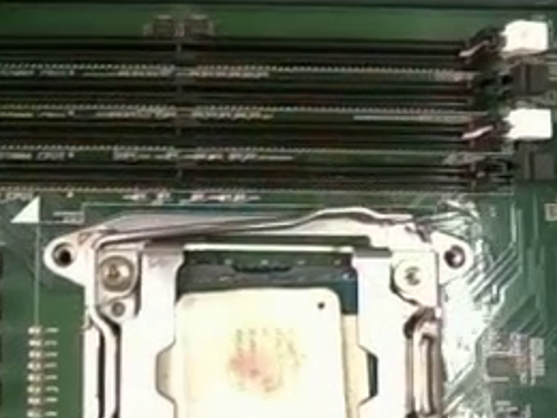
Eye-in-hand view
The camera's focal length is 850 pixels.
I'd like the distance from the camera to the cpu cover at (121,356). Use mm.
It's roughly 192 mm from the lens.
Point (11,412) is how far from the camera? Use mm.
About 191 mm.
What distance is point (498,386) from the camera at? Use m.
About 0.213 m from the camera.
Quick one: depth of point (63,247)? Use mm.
It's about 199 mm away.
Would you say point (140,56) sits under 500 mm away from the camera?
yep
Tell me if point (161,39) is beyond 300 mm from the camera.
nope
